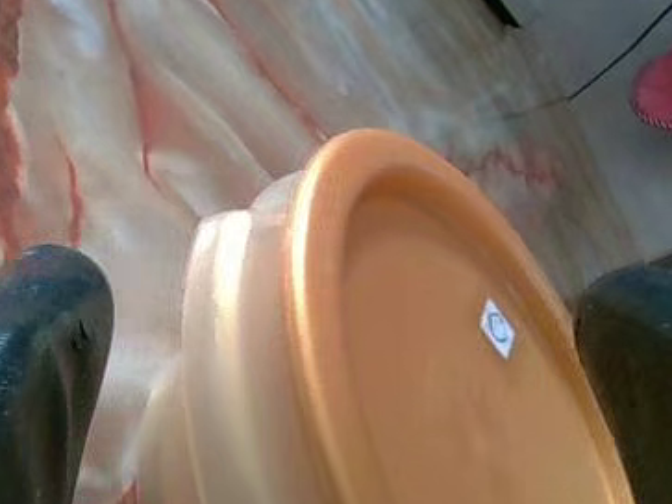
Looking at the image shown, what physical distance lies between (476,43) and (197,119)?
0.406 metres

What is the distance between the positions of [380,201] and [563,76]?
0.771 meters

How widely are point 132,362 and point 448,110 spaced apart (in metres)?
0.309

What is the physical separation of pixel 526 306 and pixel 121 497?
0.112 meters

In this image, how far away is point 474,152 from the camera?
419 mm

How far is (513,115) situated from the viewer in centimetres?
55.0

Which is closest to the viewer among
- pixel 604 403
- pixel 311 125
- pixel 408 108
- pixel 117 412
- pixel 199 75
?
pixel 604 403

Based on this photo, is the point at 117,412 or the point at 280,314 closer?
the point at 280,314

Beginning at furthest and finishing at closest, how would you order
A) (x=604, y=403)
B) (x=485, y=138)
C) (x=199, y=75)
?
(x=485, y=138)
(x=199, y=75)
(x=604, y=403)

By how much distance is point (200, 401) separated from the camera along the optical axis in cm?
11.2

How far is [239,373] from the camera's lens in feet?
0.356

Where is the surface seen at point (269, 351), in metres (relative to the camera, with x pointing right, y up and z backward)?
(-0.009, -0.014, -0.107)

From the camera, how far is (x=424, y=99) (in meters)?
0.394

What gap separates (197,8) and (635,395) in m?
0.198

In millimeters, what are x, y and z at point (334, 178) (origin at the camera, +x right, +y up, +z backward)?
(0, 13, -133)

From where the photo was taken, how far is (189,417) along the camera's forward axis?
0.115m

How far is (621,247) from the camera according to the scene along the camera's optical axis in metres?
0.648

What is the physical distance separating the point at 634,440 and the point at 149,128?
141 millimetres

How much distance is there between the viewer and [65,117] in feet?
0.553

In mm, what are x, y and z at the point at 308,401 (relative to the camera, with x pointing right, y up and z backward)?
(-4, -20, -100)

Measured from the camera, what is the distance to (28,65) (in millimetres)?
167

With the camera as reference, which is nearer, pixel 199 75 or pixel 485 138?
pixel 199 75

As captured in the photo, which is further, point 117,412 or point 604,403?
point 117,412
